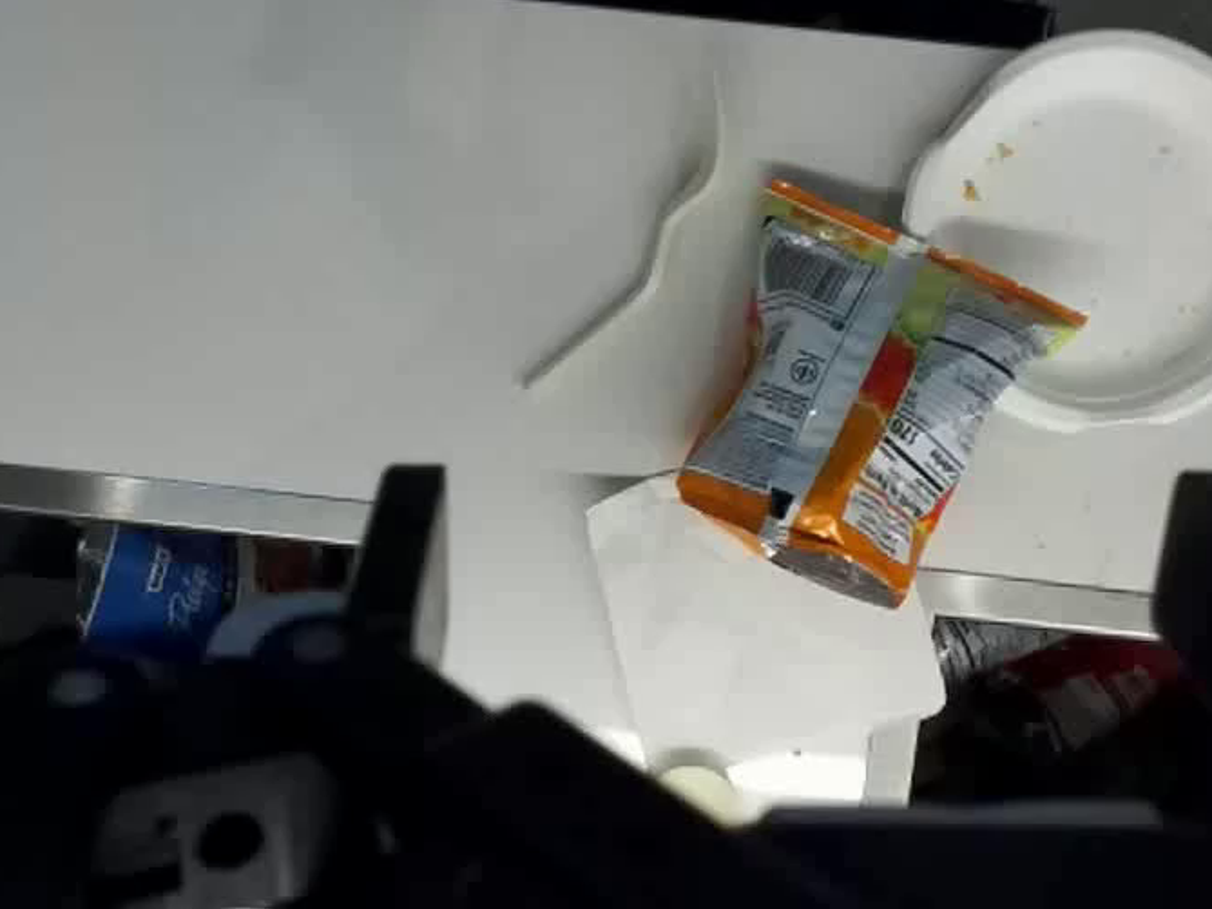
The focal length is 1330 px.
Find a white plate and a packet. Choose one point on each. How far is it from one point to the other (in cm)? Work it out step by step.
White plate: at (1107, 178), depth ≈ 50.8 cm
Packet: at (897, 335), depth ≈ 46.8 cm
Gap across the image ≈ 11.0 cm
Depth gap = 50.8 - 46.8 = 4.0 cm
Total distance = √(gap across the image² + depth gap²) = √(11.0² + 4.0²) = 11.7 cm
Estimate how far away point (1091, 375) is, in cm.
51.2
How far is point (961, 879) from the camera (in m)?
0.090
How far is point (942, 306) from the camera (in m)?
0.476
